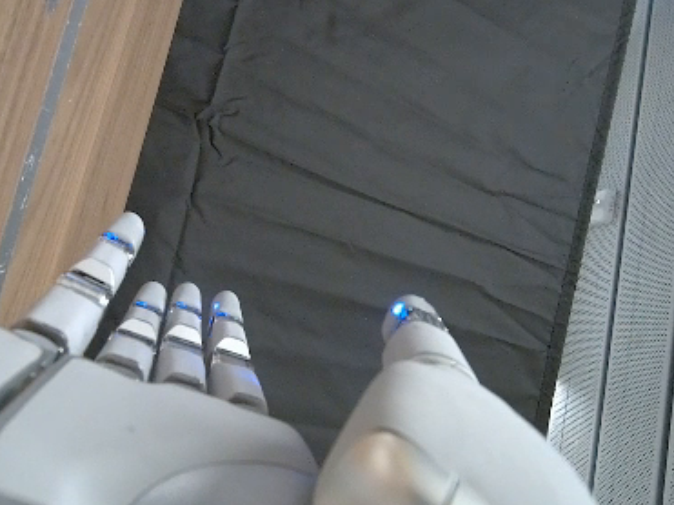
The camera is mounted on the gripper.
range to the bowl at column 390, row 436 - Bowl not visible
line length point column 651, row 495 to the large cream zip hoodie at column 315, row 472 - No large cream zip hoodie in view
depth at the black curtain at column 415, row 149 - 0.79 m
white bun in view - False
